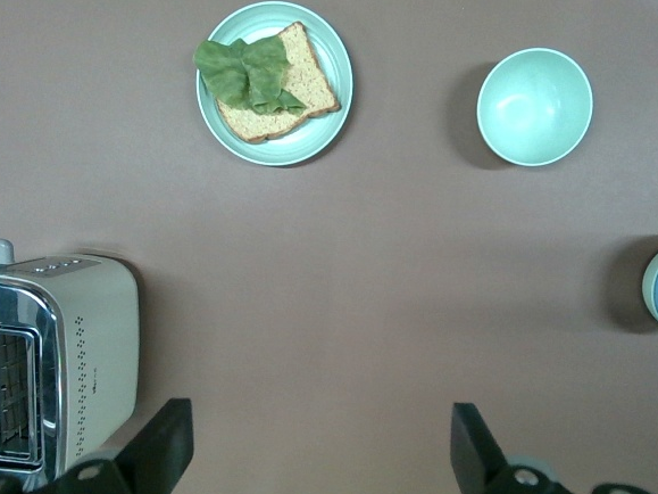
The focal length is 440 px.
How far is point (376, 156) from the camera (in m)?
0.586
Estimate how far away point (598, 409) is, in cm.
62.0
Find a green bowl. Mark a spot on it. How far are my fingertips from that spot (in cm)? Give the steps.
Where the fingertips would meet: pixel (322, 426), depth ≈ 16.4 cm
Green bowl: pixel (534, 98), depth ≈ 55.5 cm
Forward = object depth - fingertip depth = 55.5 - 16.4 = 39.1 cm
Right of the fingertips ≈ 24.4 cm
Down from the fingertips ≈ -26.7 cm
Distance = √(forward² + right² + down²) = √(39.1² + 24.4² + (-26.7)²) = 53.3 cm
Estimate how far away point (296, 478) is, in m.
0.659
